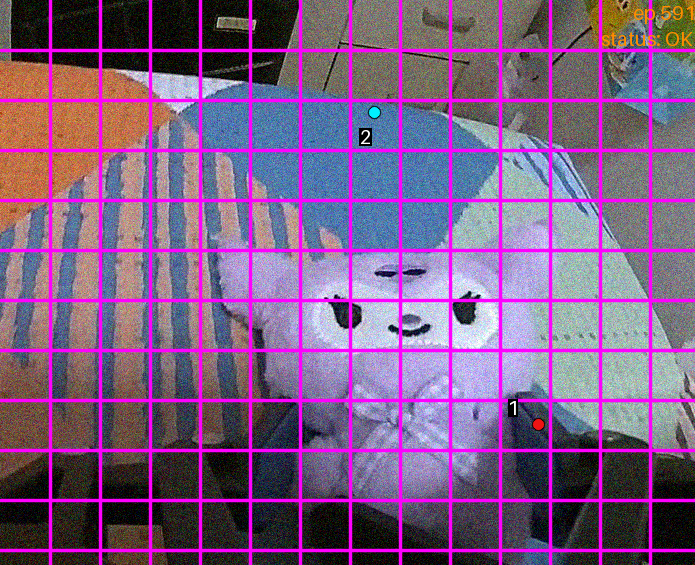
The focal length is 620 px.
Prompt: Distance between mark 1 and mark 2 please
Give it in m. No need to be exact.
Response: 0.21

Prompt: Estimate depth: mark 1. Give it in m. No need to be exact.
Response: 0.12

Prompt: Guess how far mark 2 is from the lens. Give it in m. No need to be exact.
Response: 0.30

